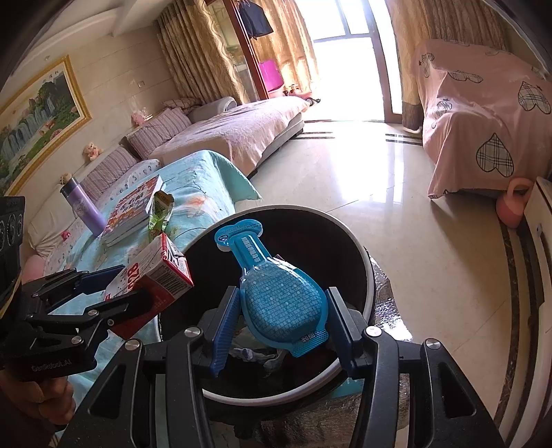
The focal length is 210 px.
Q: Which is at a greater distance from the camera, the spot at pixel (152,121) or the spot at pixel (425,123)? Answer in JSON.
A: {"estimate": "spot at pixel (152,121)"}
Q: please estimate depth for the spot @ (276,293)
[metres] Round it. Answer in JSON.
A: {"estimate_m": 0.1}
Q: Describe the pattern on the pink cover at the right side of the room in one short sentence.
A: It has dark-outlined heart and bow shapes on a pink background.
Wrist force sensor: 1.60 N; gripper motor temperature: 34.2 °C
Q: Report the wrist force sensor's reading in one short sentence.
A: The wrist force sensor reads 1.60 N.
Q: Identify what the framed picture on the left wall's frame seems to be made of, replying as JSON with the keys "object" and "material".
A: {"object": "picture frame", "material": "gold-coloured wood or similar"}
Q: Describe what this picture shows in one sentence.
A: A black gripper is in a bright living room, above a round black container with a blue item in it, beside a cloth-covered table and a sofa.
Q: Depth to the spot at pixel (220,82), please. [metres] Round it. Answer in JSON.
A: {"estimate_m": 1.8}
